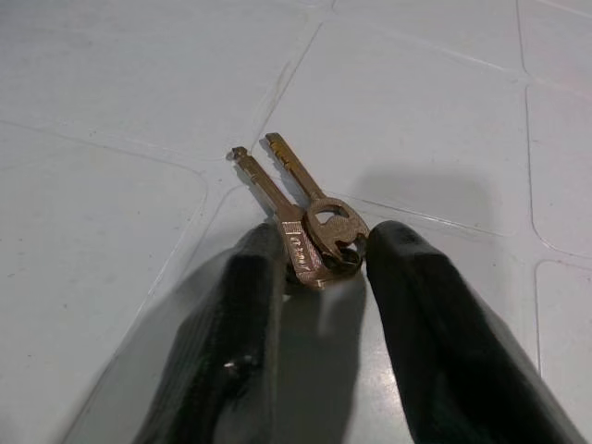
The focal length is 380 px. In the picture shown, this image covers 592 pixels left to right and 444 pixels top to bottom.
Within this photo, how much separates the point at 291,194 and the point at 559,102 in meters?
0.16

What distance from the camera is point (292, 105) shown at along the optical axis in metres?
0.14

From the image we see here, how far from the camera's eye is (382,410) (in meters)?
0.09

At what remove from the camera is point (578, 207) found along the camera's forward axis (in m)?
0.15

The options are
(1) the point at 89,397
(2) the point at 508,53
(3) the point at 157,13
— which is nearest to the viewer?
(1) the point at 89,397

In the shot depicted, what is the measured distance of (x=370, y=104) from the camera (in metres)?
0.16

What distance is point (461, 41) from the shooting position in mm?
202

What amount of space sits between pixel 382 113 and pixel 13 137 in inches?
5.11

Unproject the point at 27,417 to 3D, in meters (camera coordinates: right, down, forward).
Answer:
(-0.058, 0.043, 0.080)

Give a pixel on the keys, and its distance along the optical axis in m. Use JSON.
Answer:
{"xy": [298, 215], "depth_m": 0.122}

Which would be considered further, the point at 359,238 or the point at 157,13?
the point at 157,13

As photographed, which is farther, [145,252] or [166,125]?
[166,125]

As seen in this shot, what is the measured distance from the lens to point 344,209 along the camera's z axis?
123 millimetres

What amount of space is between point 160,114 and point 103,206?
0.04m

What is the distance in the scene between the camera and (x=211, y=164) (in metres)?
0.12

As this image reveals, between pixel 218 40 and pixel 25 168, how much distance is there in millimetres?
90

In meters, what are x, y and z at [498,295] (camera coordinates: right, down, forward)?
(0.064, 0.025, 0.120)

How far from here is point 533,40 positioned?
22.3cm
